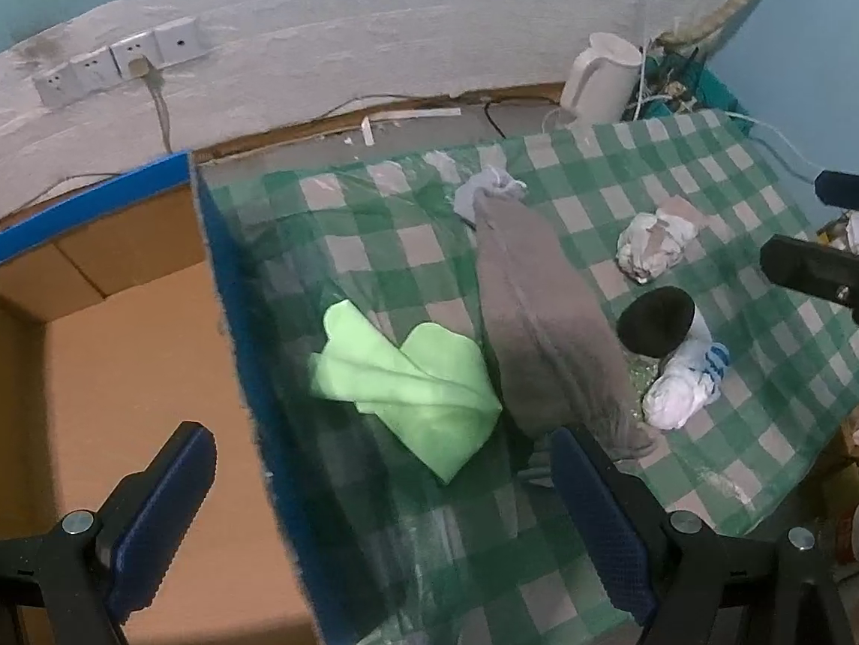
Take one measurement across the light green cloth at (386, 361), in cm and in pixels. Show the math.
Real size ≈ 13.3 cm
Edges: (323, 318), (490, 434)
Apparent size = sqrt((490 - 323)^2 + (434 - 318)^2) = 203 px
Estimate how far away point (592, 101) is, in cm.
81.3
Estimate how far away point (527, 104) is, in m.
1.00
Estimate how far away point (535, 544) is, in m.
0.25
